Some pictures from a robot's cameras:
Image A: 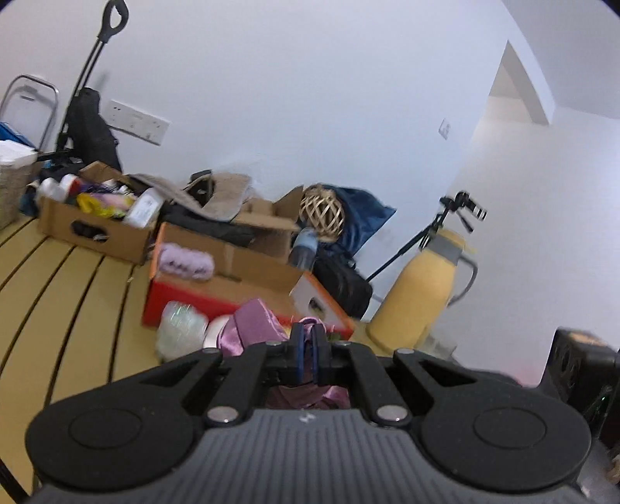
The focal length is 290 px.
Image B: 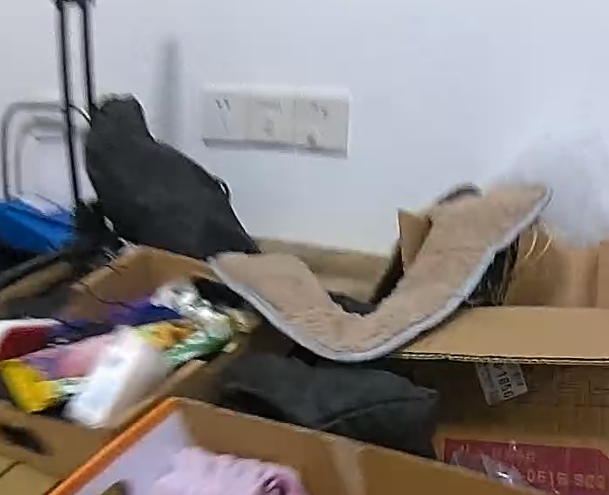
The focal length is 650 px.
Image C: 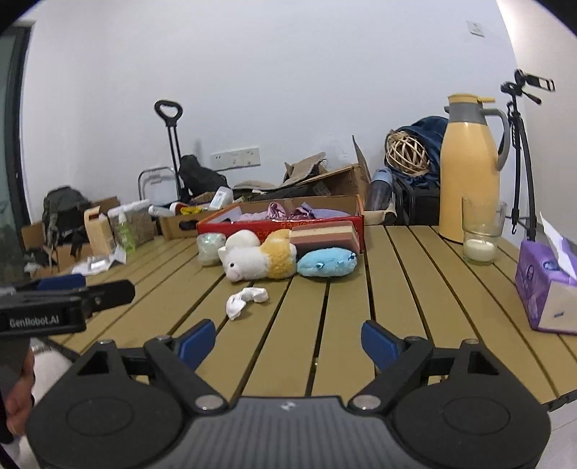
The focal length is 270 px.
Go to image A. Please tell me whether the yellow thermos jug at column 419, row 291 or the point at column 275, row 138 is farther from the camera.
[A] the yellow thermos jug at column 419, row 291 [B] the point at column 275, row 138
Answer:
B
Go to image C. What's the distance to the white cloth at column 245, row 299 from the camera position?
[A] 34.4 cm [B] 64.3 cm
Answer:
A
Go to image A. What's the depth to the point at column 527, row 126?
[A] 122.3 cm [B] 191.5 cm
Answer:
B
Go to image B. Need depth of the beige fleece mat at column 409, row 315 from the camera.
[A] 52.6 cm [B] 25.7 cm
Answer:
A
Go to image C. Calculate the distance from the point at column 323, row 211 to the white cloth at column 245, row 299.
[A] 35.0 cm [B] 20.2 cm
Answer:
A
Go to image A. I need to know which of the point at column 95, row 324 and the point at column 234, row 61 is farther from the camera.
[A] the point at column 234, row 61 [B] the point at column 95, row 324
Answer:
A
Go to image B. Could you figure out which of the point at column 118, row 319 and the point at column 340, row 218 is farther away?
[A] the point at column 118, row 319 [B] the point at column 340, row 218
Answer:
B
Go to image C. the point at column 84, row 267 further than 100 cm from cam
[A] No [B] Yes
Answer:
A
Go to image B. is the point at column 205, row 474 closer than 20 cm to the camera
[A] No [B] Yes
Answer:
A
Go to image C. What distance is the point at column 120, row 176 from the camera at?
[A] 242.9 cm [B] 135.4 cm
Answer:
B
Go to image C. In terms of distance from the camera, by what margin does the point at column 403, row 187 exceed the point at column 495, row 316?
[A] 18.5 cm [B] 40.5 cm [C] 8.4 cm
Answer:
B
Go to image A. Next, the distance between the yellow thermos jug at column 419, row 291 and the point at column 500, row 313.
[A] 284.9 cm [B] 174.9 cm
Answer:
B
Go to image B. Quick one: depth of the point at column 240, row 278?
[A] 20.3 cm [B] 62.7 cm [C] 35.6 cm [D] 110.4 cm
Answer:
B
